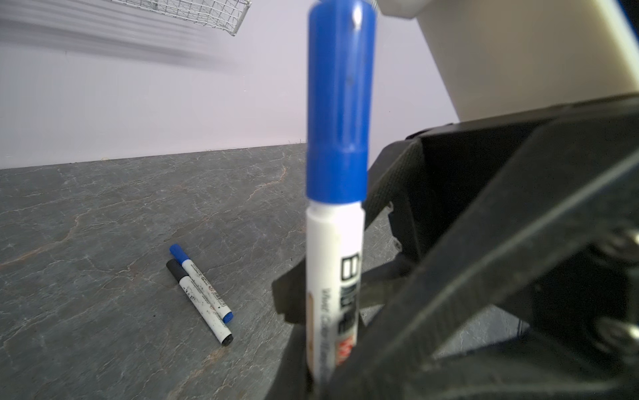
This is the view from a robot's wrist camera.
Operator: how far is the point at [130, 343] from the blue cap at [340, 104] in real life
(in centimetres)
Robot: approx 34.0 centimeters
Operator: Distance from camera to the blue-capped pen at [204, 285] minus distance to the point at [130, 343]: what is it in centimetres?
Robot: The blue-capped pen at [204, 285] is farther by 5.6 centimeters.
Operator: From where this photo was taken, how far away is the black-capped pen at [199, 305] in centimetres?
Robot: I'd say 28.5 centimeters.
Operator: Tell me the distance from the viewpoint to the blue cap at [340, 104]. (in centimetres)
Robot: 4.2 centimeters.
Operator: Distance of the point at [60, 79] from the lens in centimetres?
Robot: Close to 34.8 centimeters.
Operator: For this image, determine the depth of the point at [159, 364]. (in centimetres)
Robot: Looks like 24.1 centimeters.
